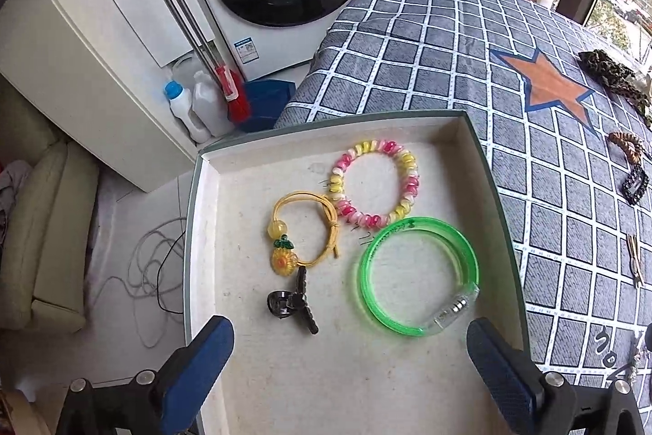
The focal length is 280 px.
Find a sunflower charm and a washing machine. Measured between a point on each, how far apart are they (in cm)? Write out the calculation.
Sunflower charm: at (283, 260), depth: about 18.5 cm
Washing machine: at (268, 10), depth: about 68.5 cm
Gap across the image: about 81.3 cm
Depth gap = 68.5 - 18.5 = 50.0 cm
Total distance = sqrt(gap across the image^2 + depth gap^2) = sqrt(81.3^2 + 50.0^2) = 95.4 cm
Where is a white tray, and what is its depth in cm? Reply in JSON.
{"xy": [379, 418], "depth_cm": 15.7}
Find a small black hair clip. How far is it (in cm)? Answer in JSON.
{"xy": [283, 303], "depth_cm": 17.7}
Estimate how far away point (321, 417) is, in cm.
16.0
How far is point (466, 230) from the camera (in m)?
0.188
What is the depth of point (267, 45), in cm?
83.2
